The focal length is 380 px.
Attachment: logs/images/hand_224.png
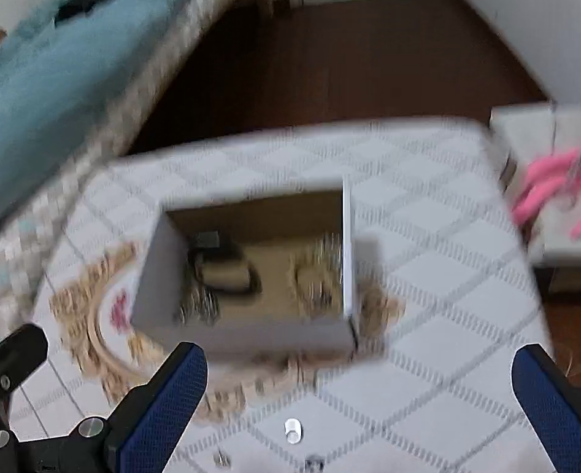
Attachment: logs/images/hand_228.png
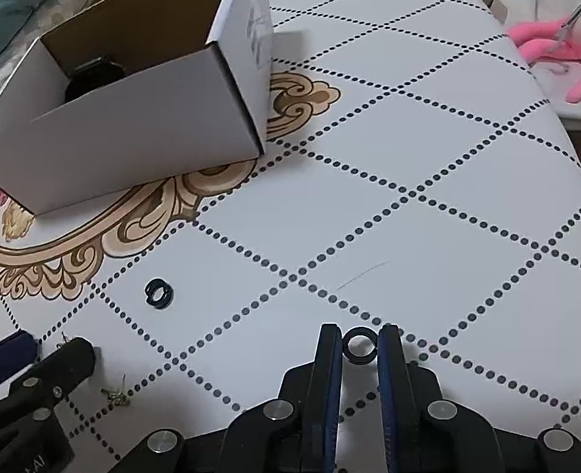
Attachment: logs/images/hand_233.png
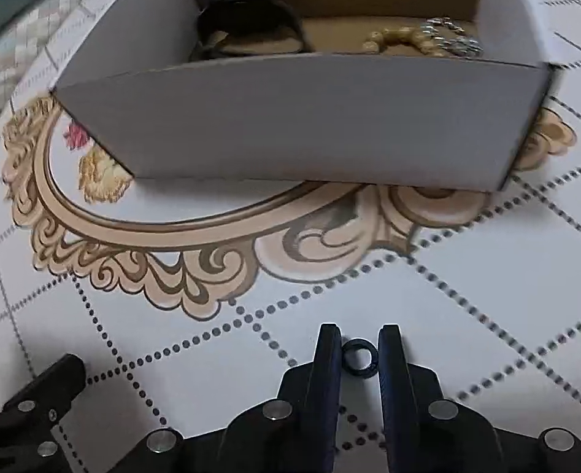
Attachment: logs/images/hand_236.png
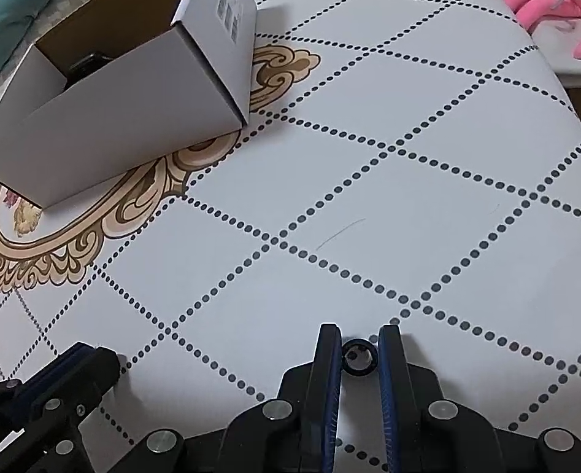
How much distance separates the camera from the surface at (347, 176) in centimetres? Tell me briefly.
15.5 centimeters, roughly.
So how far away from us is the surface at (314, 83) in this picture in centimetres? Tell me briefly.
It's about 18.3 centimeters away.
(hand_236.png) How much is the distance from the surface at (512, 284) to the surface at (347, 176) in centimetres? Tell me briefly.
Straight line: 7.9 centimeters.
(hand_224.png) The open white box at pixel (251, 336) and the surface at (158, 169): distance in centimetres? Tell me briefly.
About 31.8 centimeters, straight-line.
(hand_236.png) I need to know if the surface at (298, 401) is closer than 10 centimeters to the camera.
yes
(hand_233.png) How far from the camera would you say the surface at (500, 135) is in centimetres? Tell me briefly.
I'd say 10.2 centimeters.
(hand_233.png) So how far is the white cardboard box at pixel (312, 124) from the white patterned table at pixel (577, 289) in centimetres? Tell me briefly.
Just about 11.5 centimeters.
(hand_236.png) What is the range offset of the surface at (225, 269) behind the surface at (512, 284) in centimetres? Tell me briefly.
My estimate is 4.4 centimeters.
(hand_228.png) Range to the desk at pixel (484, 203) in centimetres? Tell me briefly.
14.6 centimeters or so.
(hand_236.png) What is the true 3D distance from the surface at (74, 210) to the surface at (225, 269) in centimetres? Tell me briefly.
Best guess: 13.1 centimeters.
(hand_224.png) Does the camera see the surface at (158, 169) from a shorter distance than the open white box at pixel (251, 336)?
no
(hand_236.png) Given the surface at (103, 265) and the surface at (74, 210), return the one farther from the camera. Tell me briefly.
Probably the surface at (74, 210).
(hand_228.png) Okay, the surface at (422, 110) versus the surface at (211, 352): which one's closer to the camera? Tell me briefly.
That would be the surface at (211, 352).
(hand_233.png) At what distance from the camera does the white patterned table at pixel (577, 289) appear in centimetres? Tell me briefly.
Roughly 11.1 centimeters.
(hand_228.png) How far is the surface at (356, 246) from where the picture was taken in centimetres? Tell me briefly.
I'd estimate 15.3 centimeters.
